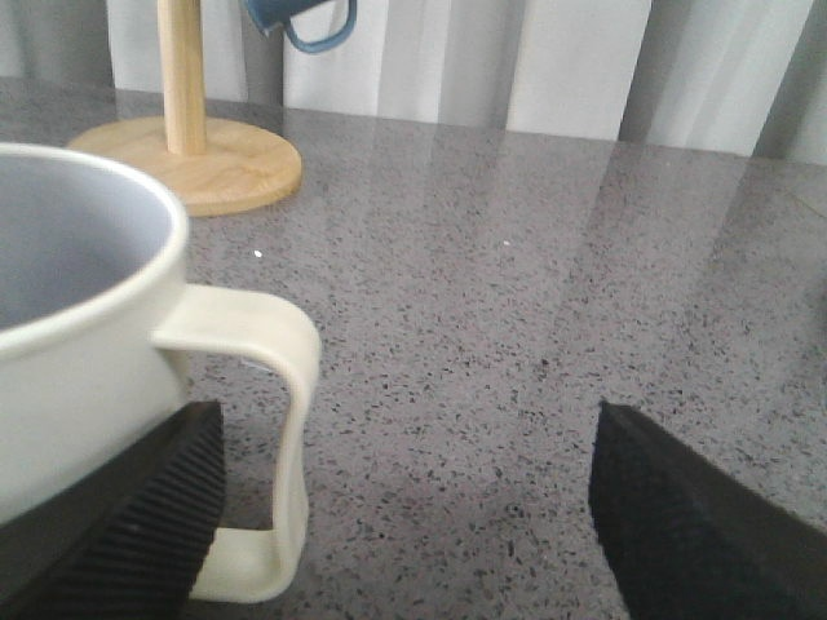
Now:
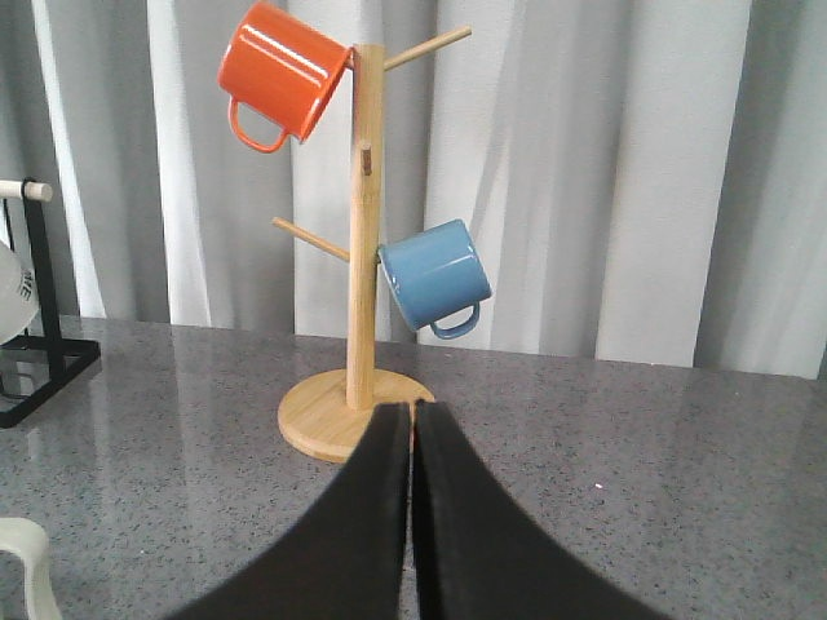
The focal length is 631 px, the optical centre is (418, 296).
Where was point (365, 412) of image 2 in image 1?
[193, 158]
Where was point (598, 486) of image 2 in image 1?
[507, 243]
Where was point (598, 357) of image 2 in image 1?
[510, 128]
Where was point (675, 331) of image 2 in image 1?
[602, 92]
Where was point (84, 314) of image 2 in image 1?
out of view
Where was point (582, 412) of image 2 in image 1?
[488, 176]
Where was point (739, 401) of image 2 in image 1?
[671, 171]
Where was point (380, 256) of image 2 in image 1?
out of view
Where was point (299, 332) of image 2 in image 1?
[118, 86]
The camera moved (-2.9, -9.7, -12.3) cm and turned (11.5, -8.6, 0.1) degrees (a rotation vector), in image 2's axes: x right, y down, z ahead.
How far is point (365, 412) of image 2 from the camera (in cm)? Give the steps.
In image 1: (193, 158)
Lens distortion: small
Without the rotation = (193, 158) rotated by (-11.5, 8.6, -0.1) degrees = (299, 290)
Disparity in y = 290 − 412 = -122 px
Pixels from centre = 290 − 296 = -6 px
Depth = (focal length × move down − pixels from centre × move ahead) ÷ disparity = (631 × (-9.7) − (-6) × (-12.3)) ÷ (-122) = (-6120.7 − 73.8) ÷ (-122) = -6194.5 ÷ (-122) = 50.8 cm
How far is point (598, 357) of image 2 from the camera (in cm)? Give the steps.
In image 1: (510, 128)
Lens distortion: small
Without the rotation = (510, 128) rotated by (-11.5, 8.6, -0.1) degrees = (605, 255)
Disparity in y = 255 − 357 = -102 px
Pixels from centre = 255 − 296 = -41 px
Depth = (focal length × move down − pixels from centre × move ahead) ÷ disparity = (631 × (-9.7) − (-41) × (-12.3)) ÷ (-102) = (-6120.7 − 504.3) ÷ (-102) = -6625 ÷ (-102) = 65.0 cm
